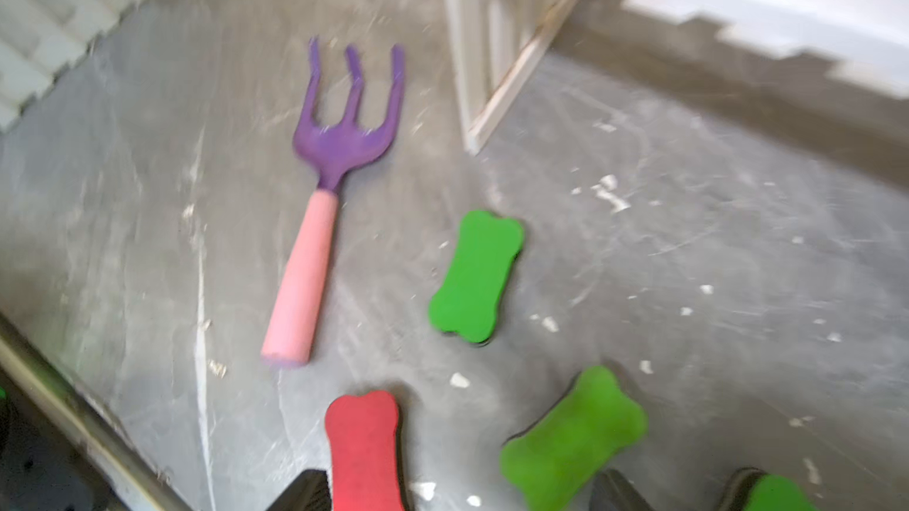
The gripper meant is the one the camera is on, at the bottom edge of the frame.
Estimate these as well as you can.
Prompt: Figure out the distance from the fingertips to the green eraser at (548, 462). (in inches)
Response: 4.3 inches

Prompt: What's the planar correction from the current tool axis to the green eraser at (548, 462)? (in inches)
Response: 1.7 inches to the right, 2.9 inches down

